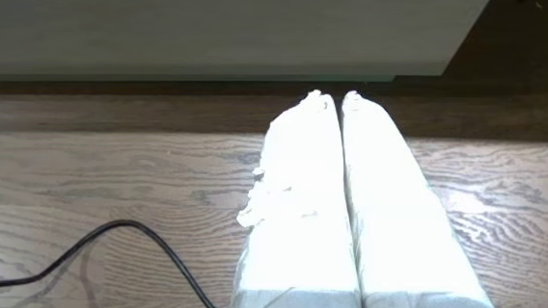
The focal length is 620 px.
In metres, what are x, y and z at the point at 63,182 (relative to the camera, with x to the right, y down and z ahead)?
(-0.301, 0.041, 0.893)

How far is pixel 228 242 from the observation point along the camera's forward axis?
859 mm

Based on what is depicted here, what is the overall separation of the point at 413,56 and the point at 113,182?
1.477 feet

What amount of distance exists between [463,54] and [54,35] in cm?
56.5

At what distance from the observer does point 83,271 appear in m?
0.859

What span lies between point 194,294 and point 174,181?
161 mm

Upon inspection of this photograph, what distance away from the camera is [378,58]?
0.768 m

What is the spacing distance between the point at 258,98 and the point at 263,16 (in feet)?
0.824

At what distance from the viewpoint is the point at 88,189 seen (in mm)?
889

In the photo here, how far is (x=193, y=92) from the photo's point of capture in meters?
0.920

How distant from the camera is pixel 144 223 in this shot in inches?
34.35

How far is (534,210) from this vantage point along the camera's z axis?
2.795ft

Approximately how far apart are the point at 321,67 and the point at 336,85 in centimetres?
7.3

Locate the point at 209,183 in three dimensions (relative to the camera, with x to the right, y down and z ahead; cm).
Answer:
(-9.1, 4.2, 88.5)

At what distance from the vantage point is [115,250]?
864 millimetres

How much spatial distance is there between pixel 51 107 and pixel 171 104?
0.584 feet

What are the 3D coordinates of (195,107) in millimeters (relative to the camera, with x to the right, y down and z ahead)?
(-115, -69, 916)

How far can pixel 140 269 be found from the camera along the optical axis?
856mm
